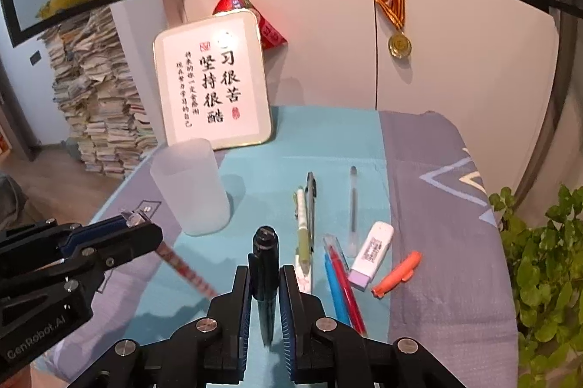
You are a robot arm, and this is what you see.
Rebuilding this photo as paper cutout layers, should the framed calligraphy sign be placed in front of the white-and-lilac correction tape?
no
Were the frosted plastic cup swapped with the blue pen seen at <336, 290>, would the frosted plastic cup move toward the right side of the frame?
yes
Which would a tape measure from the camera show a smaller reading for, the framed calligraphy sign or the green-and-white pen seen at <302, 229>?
the green-and-white pen
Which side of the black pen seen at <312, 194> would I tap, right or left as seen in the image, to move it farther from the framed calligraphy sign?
left
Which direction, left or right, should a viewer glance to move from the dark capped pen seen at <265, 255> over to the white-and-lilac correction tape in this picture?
right
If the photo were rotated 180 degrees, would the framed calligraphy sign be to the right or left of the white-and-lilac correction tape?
right
